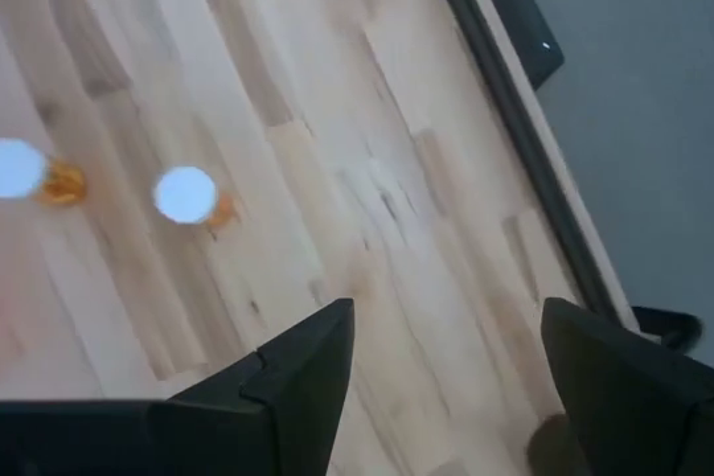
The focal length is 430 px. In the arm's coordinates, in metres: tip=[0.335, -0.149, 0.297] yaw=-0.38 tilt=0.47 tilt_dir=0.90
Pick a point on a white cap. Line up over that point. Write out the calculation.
White cap: at (15, 160)
Where the gripper would land: (372, 287)
Offset right in the picture ~ -0.273 m
Offset up in the picture ~ 0.095 m
Picture right, in the arm's axes = (cos(yaw), sin(yaw)) = (cos(-0.38), sin(-0.38)) = (0.929, -0.371)
Picture up, in the arm's axes = (-sin(yaw), cos(yaw)) = (0.371, 0.929)
Move = offset right * picture right + offset up * picture up = -0.273 * (0.929, -0.371) + 0.095 * (0.371, 0.929) = (-0.218, 0.190) m
New position = tip + move = (0.335, -0.149) + (-0.218, 0.190) = (0.117, 0.041) m
Distance to move = sqrt((-0.218)**2 + 0.190**2) = 0.289 m
Lined up to begin with (within 0.02 m)? 0.289 >= 0.02, so no
